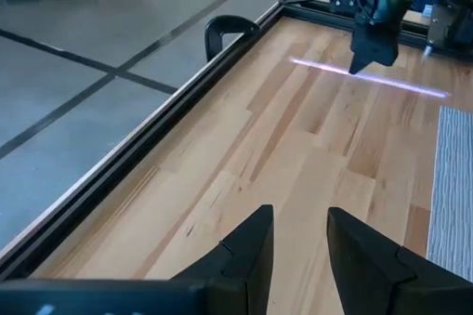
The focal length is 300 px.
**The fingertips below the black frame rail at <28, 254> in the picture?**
No.

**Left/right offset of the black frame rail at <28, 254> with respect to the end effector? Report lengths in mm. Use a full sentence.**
Compared with the fingertips, the black frame rail at <28, 254> sits off to the side by 236 millimetres to the left.

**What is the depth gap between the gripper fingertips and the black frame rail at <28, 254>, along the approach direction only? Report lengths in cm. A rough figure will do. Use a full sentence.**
Along the tool axis, the black frame rail at <28, 254> sits beyond the tool tip by 13 centimetres.

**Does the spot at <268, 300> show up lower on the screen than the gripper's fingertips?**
Yes.

